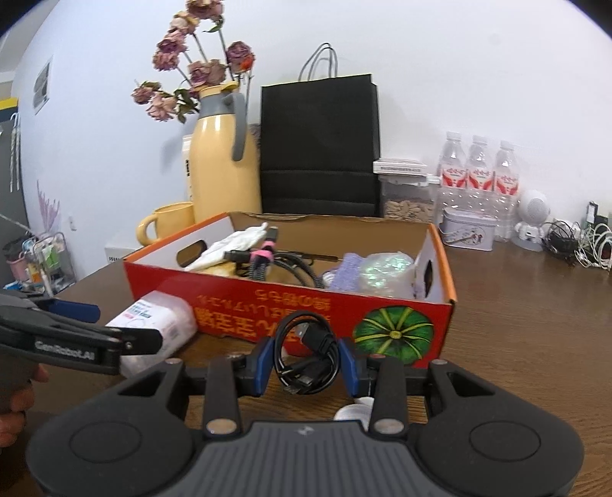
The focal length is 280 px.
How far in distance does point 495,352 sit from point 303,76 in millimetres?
681

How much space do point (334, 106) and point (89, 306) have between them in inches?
20.68

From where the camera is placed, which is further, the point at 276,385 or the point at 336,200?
the point at 336,200

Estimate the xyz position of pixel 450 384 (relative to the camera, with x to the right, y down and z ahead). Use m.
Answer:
(0.042, 0.032, 0.072)

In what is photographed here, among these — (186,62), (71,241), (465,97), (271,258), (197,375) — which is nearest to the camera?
(197,375)

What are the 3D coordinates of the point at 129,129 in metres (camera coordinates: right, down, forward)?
(-0.664, -0.548, 0.811)

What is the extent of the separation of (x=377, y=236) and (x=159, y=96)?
0.56 meters

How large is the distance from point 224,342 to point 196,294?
53 mm

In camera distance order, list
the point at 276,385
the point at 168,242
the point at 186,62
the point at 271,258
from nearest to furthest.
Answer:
the point at 276,385
the point at 271,258
the point at 168,242
the point at 186,62

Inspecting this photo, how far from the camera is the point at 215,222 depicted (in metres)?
0.43

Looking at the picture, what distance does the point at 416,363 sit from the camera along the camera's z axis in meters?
0.20

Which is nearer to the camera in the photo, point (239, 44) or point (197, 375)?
point (197, 375)

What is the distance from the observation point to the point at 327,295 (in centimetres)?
19.8

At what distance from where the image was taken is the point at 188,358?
0.23 m

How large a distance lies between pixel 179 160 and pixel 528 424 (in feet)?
3.18

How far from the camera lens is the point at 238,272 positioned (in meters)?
0.27

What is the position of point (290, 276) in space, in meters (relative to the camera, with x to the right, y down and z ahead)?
(-0.019, 0.001, 0.332)

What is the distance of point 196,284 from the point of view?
23.7 cm

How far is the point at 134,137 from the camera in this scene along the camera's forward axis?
0.82m

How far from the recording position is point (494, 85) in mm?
421

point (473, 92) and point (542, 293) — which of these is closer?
point (542, 293)

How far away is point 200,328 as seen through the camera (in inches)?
10.43

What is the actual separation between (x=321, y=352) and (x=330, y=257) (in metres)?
0.30
